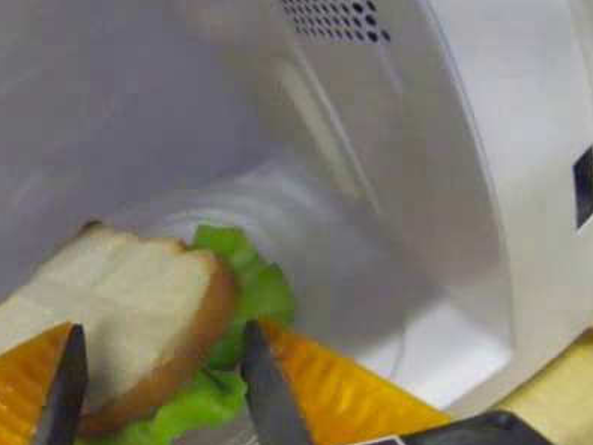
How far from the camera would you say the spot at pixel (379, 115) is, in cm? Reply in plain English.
The spot at pixel (379, 115) lies at roughly 13.7 centimetres from the camera.
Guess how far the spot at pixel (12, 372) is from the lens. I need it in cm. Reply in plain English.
The distance between the lens and the spot at pixel (12, 372) is 9.9 centimetres.
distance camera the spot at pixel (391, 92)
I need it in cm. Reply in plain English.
Along the camera's viewing axis, the spot at pixel (391, 92) is 12.0 centimetres out.
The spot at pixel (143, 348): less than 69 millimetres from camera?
nope
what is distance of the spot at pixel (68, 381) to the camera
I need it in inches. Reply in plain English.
The camera sees the spot at pixel (68, 381) at a depth of 4.0 inches.
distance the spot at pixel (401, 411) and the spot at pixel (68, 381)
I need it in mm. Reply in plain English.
The distance of the spot at pixel (401, 411) from the spot at pixel (68, 381) is about 78 millimetres.
